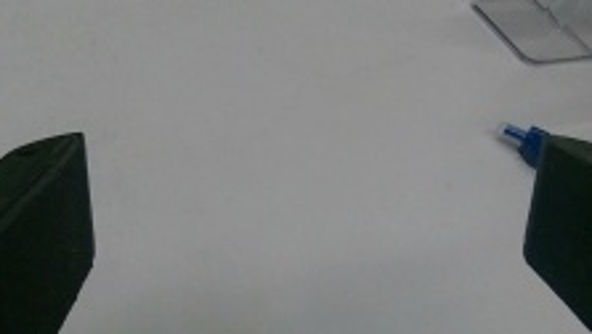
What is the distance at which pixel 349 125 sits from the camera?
24.5 cm

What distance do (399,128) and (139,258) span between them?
123mm

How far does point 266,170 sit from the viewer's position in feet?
0.72

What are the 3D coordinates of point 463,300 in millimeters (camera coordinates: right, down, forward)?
(56, 45, 196)

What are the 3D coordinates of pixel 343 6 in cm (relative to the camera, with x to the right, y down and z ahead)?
(2.5, -8.6, 30.9)

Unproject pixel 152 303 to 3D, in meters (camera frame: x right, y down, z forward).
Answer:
(-0.044, 0.042, 0.176)

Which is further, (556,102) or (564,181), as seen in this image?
(556,102)

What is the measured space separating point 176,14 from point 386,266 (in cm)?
16.3

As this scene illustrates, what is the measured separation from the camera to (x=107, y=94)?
0.23m

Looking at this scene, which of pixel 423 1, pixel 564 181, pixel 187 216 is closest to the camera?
pixel 564 181

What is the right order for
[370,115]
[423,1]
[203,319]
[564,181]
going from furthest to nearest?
[423,1] > [370,115] > [203,319] > [564,181]

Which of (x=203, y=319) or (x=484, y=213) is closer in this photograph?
(x=203, y=319)

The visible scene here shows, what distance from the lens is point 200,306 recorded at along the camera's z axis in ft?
0.59

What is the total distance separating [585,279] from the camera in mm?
93

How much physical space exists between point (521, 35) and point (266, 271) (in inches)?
7.41

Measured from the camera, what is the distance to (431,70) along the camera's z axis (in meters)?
0.28

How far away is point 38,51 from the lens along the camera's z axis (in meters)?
0.25

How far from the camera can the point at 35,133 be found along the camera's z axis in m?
0.21

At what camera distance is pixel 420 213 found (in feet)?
0.72

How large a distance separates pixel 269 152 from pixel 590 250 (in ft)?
0.49

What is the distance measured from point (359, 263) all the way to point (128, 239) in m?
0.08

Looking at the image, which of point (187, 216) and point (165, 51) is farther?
point (165, 51)

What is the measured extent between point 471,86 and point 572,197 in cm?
19.1
